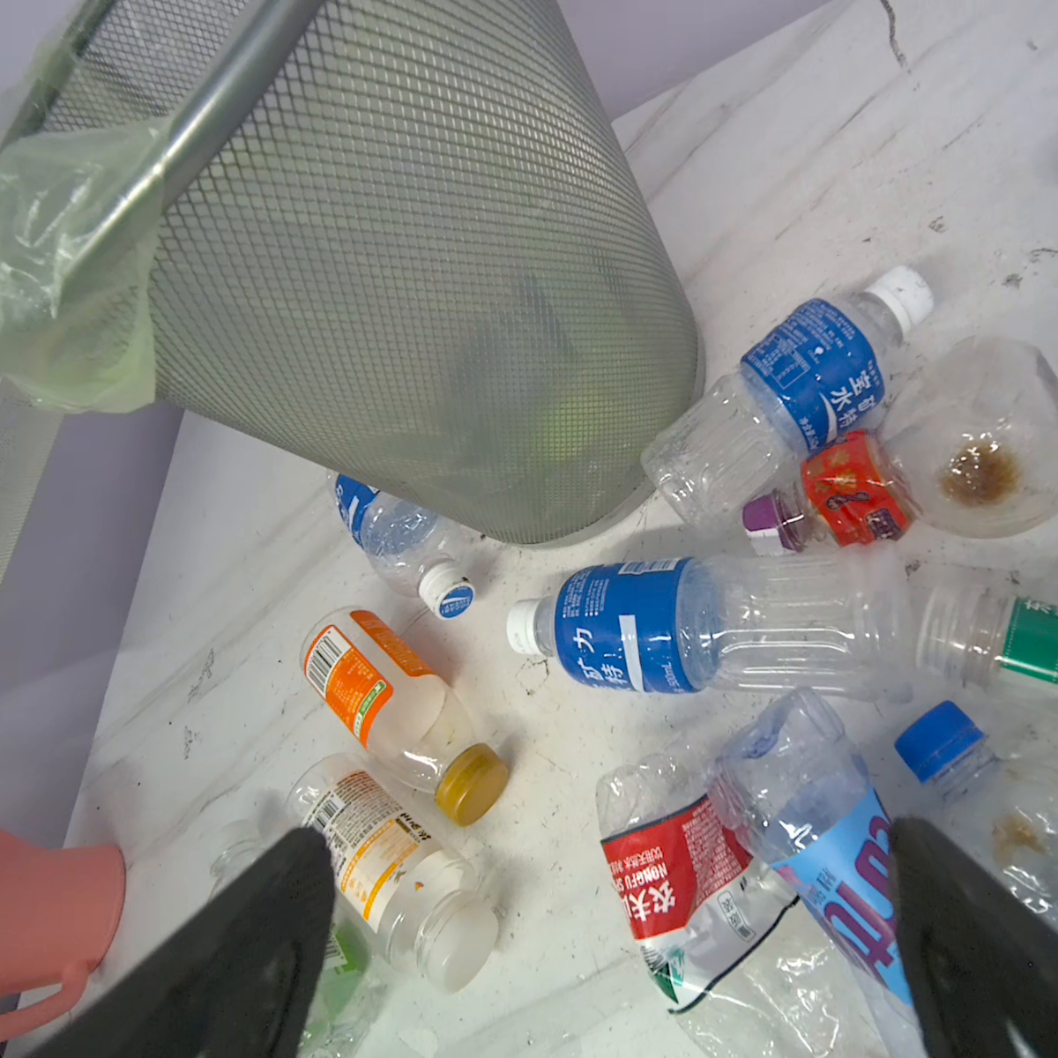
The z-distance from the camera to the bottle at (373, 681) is 365 millimetres.
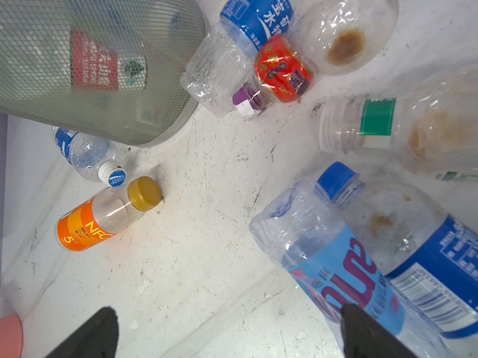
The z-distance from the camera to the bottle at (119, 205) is 307 millimetres.
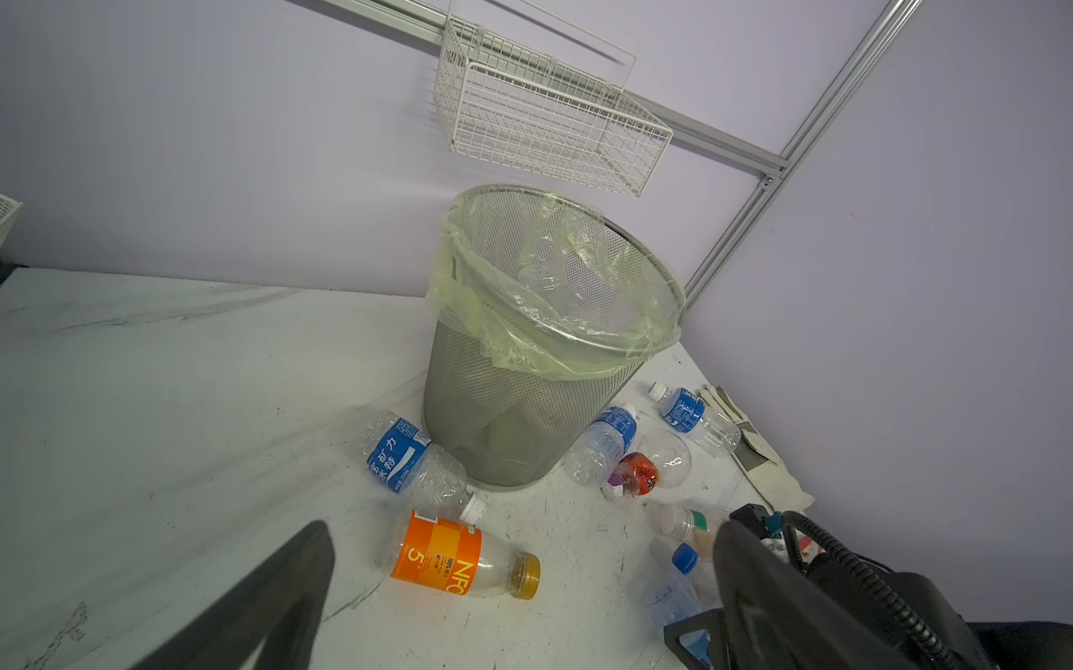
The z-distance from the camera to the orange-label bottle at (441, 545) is 364 millimetres.
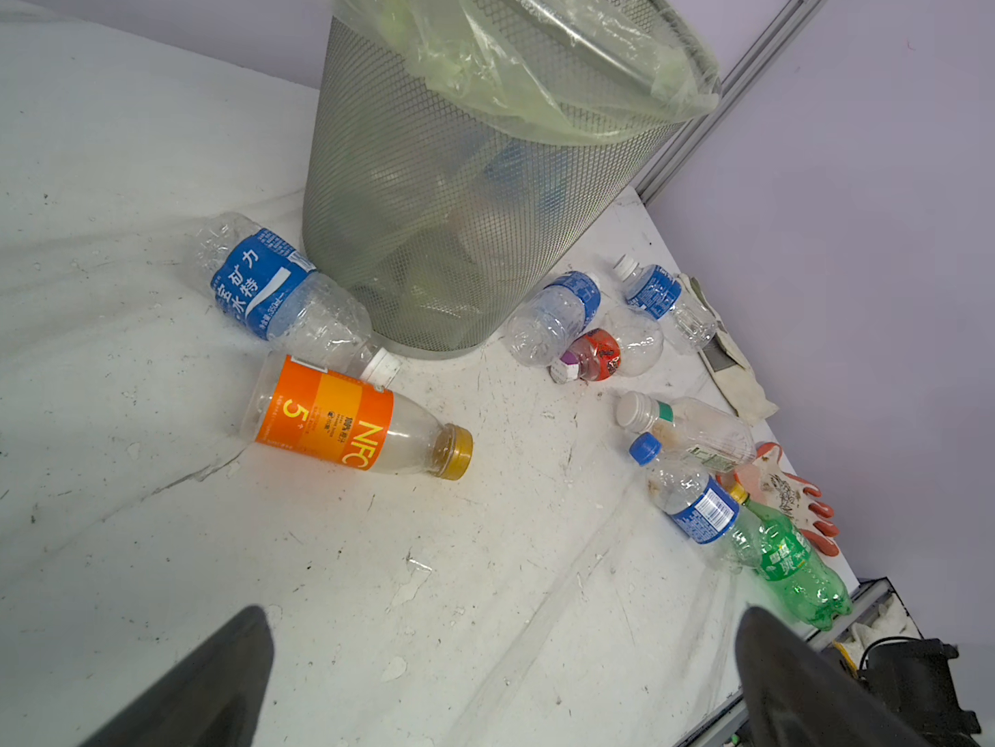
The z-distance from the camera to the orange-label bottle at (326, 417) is 299 millimetres.
